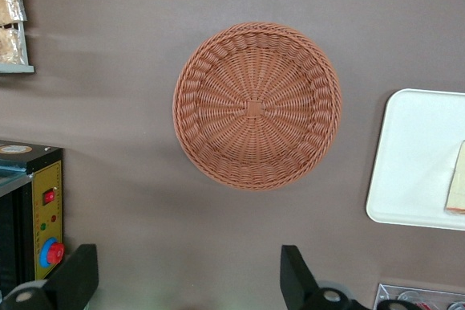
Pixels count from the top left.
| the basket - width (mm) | 289 |
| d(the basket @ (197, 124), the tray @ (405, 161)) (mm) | 408 |
